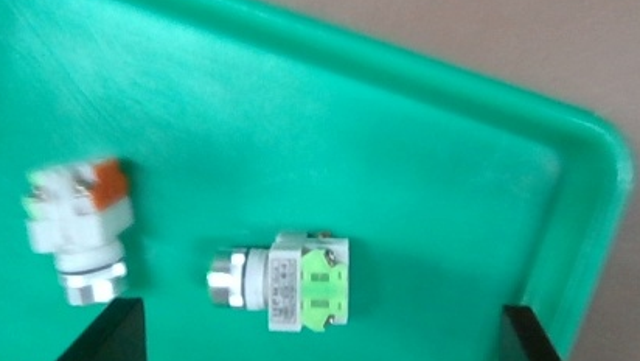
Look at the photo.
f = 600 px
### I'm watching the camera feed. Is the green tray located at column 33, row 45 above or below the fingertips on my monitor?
above

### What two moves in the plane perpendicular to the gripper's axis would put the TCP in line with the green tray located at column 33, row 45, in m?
0.14 metres to the left, 0.08 metres up

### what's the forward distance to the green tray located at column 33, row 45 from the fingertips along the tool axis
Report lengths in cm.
12 centimetres

